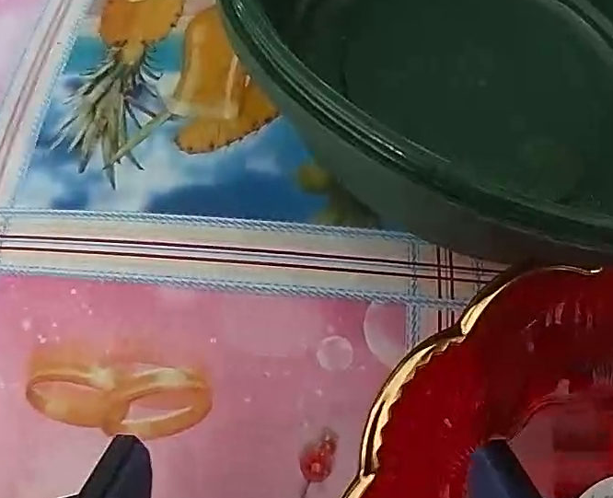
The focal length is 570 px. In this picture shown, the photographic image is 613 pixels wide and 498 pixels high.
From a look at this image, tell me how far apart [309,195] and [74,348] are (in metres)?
0.081

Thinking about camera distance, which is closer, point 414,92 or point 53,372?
point 53,372

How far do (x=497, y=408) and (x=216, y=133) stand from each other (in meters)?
0.117

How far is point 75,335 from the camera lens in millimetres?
150

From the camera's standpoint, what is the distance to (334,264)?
0.161 meters

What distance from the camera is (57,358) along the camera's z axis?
0.147 metres

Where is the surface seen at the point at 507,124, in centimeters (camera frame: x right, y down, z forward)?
(6.8, -4.4, 18.3)

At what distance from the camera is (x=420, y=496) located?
0.119 meters

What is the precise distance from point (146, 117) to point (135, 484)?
12.2 cm

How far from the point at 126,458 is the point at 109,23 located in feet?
0.545

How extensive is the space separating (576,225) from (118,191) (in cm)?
12.9

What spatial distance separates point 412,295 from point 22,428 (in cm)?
11.7

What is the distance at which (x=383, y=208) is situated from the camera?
0.458 feet

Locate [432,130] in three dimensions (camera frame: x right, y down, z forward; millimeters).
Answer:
(41, -39, 180)

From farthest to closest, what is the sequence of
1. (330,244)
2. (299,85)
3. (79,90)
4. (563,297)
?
(79,90)
(330,244)
(563,297)
(299,85)

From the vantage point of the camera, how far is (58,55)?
0.190 metres

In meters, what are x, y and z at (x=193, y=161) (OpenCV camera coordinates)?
(-0.035, -0.027, 0.173)

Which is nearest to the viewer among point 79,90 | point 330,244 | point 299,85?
point 299,85

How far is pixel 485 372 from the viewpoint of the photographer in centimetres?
13.0

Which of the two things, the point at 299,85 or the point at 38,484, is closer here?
the point at 299,85

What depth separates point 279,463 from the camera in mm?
139

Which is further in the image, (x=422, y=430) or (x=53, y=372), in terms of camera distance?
(x=53, y=372)

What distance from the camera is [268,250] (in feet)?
0.530
